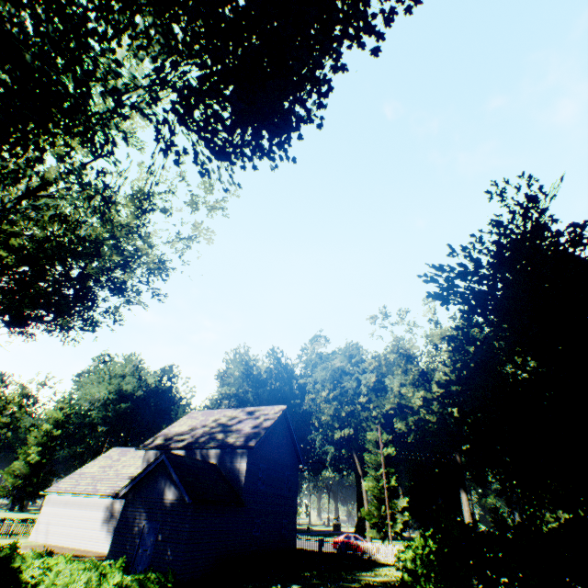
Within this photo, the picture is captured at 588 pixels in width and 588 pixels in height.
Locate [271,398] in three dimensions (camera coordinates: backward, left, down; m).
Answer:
(-65.94, 5.05, 23.39)

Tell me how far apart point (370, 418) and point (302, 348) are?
2244 cm

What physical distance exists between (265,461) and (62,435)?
81.5m

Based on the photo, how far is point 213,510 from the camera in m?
17.5

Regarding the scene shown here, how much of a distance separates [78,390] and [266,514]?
72.2 metres

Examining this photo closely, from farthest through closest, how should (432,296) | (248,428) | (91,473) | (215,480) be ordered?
1. (91,473)
2. (248,428)
3. (215,480)
4. (432,296)

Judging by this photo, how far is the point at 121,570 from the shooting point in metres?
7.25

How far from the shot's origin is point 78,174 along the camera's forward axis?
41.7ft

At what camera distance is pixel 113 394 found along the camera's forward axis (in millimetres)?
69375

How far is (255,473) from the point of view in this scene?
22.3 meters

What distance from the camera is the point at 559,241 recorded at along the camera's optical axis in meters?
6.04

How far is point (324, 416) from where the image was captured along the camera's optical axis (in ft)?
195

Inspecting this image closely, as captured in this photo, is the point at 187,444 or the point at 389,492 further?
the point at 389,492

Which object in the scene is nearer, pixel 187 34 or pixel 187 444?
pixel 187 34

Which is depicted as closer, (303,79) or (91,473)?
(303,79)

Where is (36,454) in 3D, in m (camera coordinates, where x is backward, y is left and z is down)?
(-66.50, 58.29, 36.26)

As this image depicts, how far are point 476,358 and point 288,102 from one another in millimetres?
9154

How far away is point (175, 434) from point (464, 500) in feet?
84.2

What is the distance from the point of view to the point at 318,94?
10586mm

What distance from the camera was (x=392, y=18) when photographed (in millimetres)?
6340

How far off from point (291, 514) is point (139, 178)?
30.9 metres

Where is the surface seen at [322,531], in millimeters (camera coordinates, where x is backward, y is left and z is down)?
(-67938, -6688, 54881)

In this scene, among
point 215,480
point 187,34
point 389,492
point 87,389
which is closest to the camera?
point 187,34
